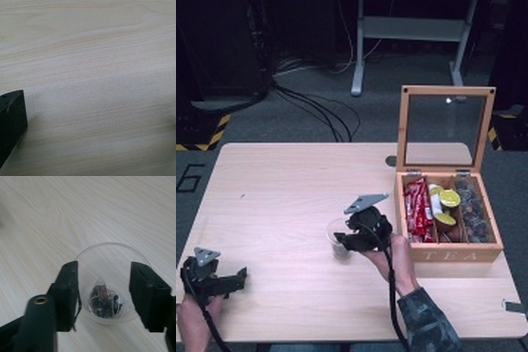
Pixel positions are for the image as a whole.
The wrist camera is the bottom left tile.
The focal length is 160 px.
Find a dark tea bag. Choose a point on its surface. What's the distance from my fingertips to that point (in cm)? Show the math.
Where the fingertips would meet: at (103, 273), depth ≈ 11.2 cm
Dark tea bag: at (104, 303), depth ≈ 20.9 cm
Forward = object depth - fingertip depth = 20.9 - 11.2 = 9.7 cm
Right of the fingertips ≈ 0.9 cm
Down from the fingertips ≈ 4.5 cm
Total distance = sqrt(forward^2 + right^2 + down^2) = sqrt(9.7^2 + 0.9^2 + 4.5^2) = 10.7 cm
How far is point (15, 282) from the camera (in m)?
0.232
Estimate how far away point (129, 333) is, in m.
0.195
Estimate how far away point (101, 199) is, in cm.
31.2
